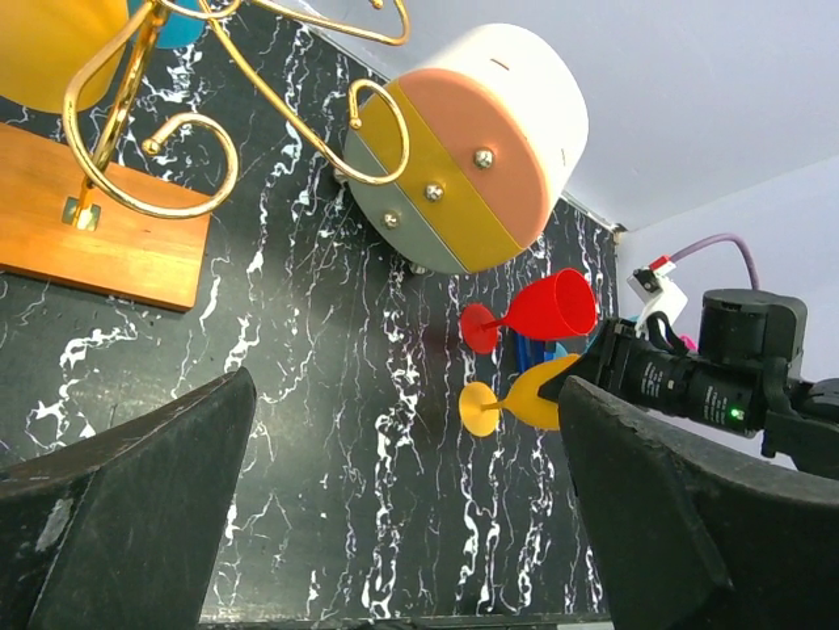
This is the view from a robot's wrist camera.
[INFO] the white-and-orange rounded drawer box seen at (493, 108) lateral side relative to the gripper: Right.
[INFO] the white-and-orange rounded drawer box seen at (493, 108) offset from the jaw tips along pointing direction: 37 cm.
